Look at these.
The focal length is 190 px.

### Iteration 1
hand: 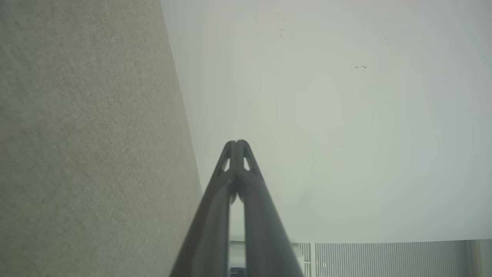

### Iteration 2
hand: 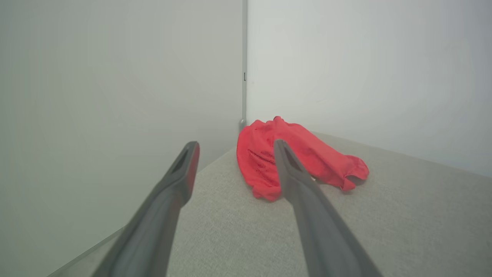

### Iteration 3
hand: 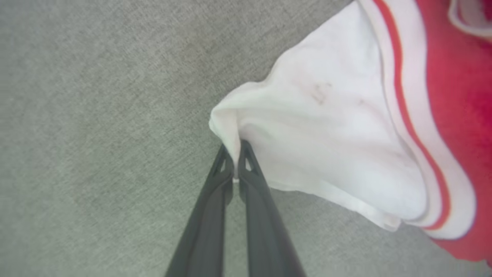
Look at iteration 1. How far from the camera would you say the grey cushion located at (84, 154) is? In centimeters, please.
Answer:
It's roughly 15.5 cm from the lens.
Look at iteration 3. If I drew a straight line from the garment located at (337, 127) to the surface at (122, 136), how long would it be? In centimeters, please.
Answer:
It's about 11.9 cm.
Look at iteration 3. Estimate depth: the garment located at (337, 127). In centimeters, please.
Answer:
About 9.9 cm from the camera.
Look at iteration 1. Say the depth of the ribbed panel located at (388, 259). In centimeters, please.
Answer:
It's roughly 103.2 cm from the lens.
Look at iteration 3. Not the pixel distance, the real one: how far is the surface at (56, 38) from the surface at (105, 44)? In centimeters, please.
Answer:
Somewhere around 3.2 cm.
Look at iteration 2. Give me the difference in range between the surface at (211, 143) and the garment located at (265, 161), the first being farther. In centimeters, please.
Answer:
My estimate is 47.9 cm.
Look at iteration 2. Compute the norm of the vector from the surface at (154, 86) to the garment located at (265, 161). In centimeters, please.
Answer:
Around 40.9 cm, point to point.
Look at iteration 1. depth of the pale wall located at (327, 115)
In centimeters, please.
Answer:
67.2 cm.
